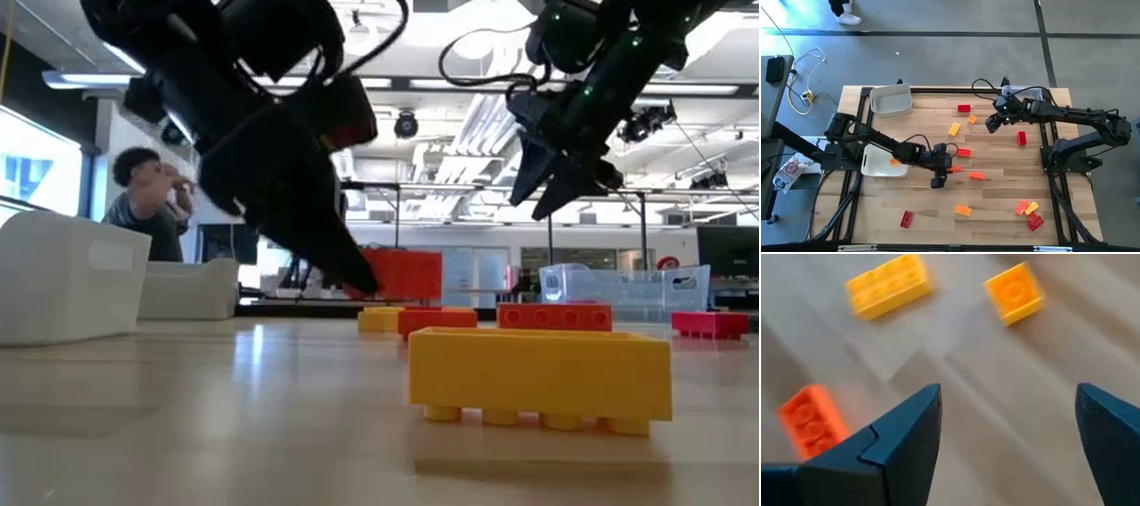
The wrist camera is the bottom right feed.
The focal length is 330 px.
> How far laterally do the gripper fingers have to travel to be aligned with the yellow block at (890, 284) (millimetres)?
Left: 83 mm.
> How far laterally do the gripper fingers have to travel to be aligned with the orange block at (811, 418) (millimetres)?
Left: 138 mm.
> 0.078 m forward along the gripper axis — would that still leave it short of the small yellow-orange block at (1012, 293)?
Yes.
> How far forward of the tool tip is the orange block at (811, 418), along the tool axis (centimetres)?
11.5 cm.
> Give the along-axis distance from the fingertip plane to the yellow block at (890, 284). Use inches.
6.6 in.
